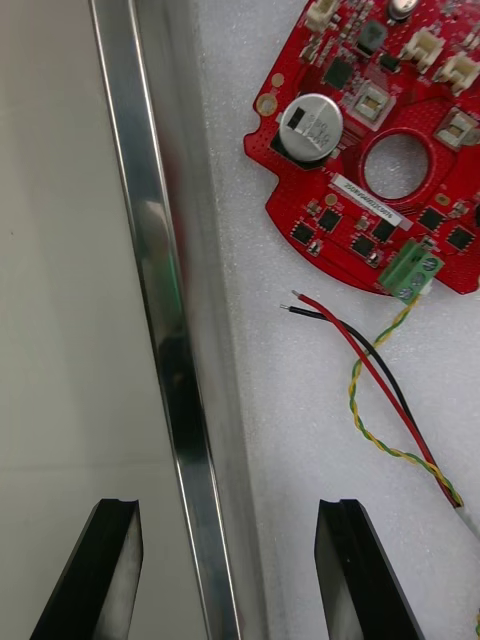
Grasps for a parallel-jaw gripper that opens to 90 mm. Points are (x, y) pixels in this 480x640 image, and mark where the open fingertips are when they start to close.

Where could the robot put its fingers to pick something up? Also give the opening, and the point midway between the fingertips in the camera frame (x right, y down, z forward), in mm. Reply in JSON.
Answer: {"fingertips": [[243, 132], [377, 136]], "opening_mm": 38, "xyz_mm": [22, -52, 111]}

